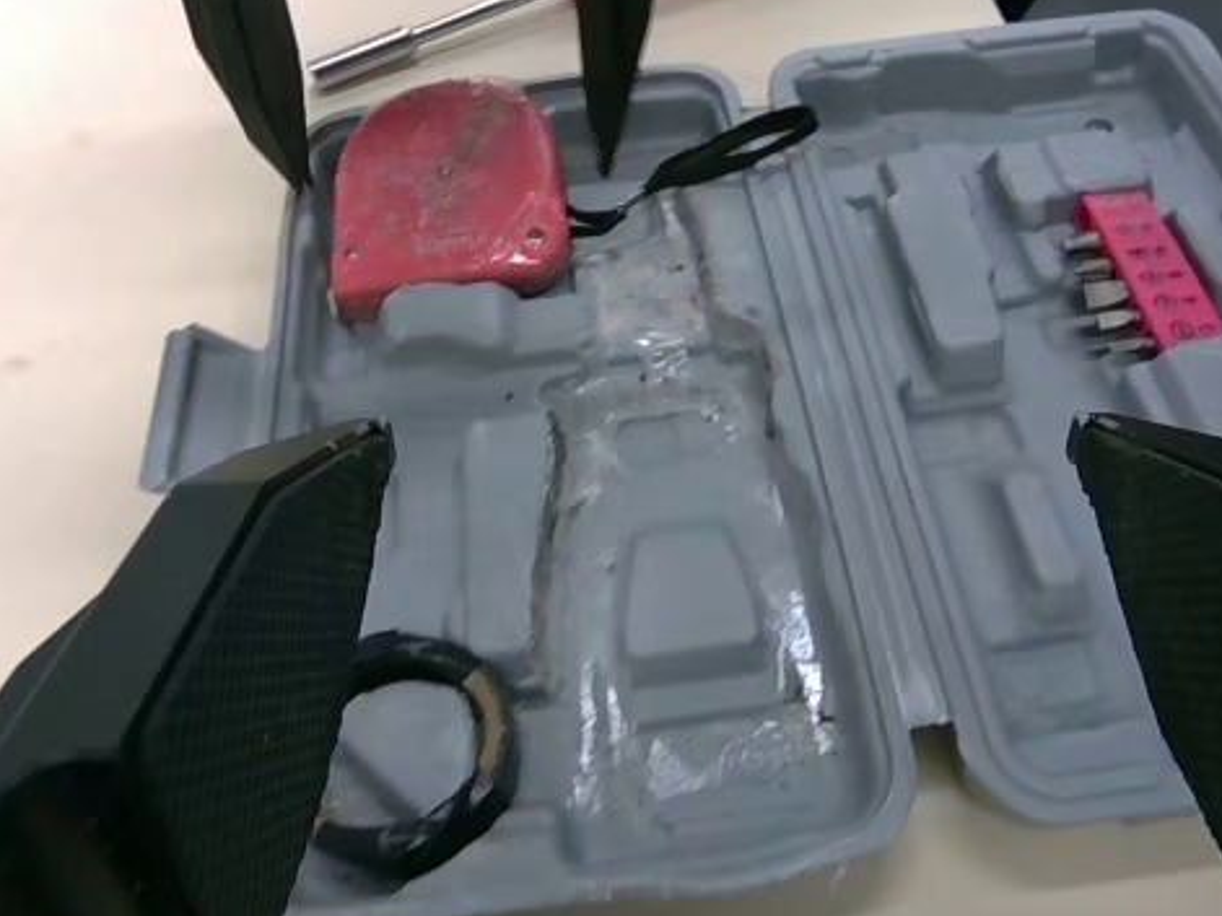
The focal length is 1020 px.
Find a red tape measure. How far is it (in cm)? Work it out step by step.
Position in the image: (447, 203)
Edge pixels: (333, 212), (560, 173)
Size in the image = sqrt((560 - 333)^2 + (212 - 173)^2) = 230 px
Real size: about 5.9 cm
Depth = focal length * real size / size in the image = 1020 * 5.9 / 230 = 26.2 cm
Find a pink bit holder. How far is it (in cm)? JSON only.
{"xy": [1150, 271], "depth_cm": 23.2}
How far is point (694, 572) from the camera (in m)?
0.208
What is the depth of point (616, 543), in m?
0.211
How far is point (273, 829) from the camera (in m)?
0.071
